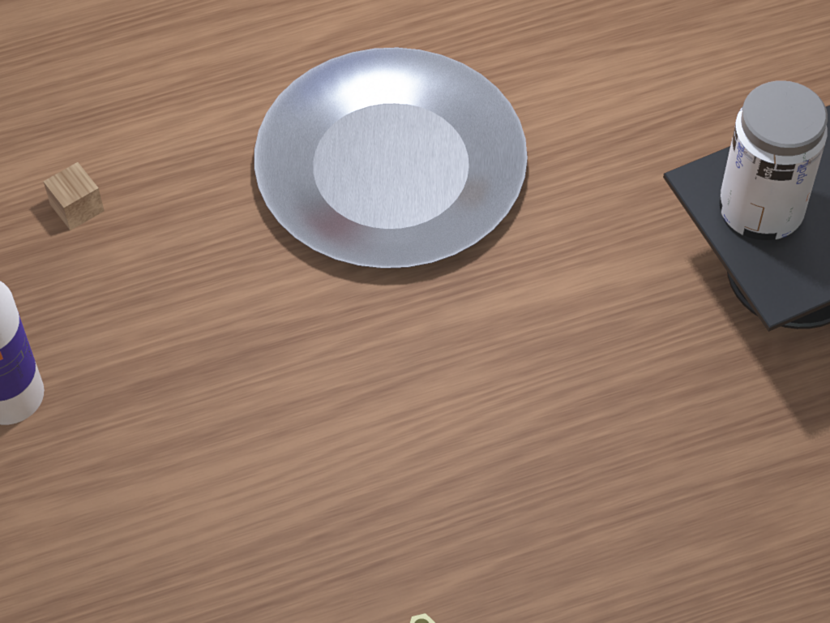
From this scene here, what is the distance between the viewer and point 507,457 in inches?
62.76

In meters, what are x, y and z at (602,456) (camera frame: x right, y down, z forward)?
(0.156, 0.120, 1.594)

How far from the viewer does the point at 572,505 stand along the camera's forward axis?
157.0cm

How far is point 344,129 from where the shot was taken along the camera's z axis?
1.771 metres

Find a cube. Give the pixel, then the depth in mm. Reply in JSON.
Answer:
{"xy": [74, 195], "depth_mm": 1695}

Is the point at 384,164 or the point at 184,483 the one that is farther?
the point at 384,164

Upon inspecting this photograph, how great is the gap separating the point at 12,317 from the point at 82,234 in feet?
0.713

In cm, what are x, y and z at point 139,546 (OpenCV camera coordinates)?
(-22.4, 19.1, 155.4)

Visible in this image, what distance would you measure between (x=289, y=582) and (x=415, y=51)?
1.772 feet

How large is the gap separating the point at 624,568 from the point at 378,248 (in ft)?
1.189

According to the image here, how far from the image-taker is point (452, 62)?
1791 millimetres

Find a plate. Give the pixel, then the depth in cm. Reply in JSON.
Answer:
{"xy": [390, 157], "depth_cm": 175.4}

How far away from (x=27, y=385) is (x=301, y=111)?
37.6 cm

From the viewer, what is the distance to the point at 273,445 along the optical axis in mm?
1602

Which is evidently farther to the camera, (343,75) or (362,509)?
(343,75)

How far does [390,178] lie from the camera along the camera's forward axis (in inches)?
68.55

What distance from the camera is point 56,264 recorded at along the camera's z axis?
170.0 centimetres

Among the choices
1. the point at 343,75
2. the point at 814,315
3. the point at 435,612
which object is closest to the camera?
the point at 435,612

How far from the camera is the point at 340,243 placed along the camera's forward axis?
5.547 ft
